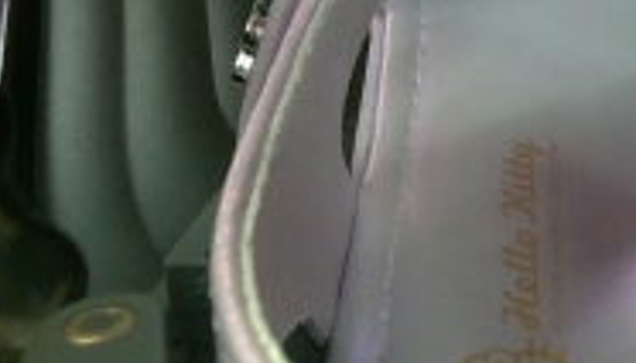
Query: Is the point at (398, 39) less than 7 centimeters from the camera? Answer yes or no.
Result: No
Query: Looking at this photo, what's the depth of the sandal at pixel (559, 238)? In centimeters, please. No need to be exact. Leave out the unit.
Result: 9
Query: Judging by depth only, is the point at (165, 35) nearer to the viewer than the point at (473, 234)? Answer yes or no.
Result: No
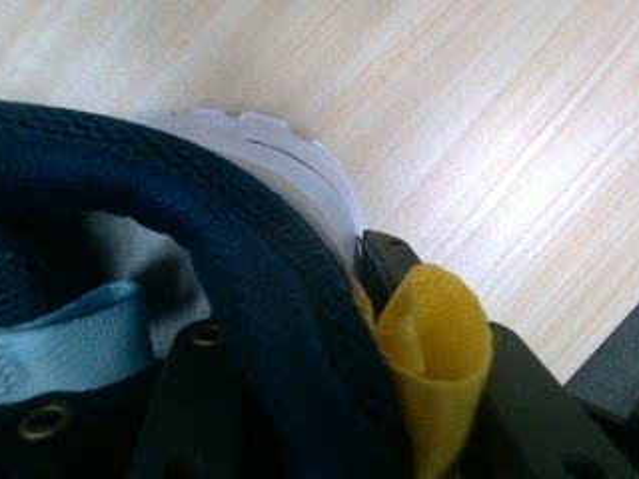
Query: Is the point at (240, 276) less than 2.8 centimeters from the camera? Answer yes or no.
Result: No
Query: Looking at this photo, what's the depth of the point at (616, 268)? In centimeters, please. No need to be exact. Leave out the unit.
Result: 18
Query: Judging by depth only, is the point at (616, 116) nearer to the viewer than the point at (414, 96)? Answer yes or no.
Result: No
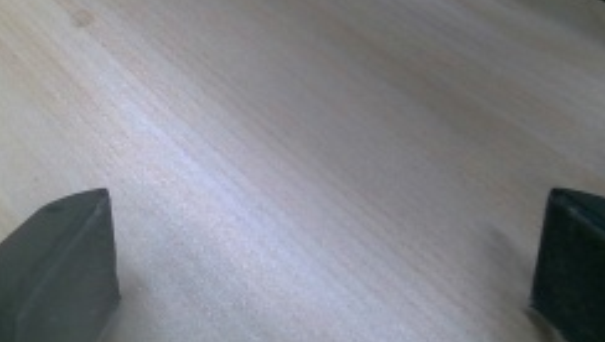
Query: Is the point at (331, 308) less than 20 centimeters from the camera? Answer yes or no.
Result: Yes
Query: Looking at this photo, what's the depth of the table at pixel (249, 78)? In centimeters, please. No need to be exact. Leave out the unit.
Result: 13
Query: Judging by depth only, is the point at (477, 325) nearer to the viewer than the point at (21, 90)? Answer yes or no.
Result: Yes
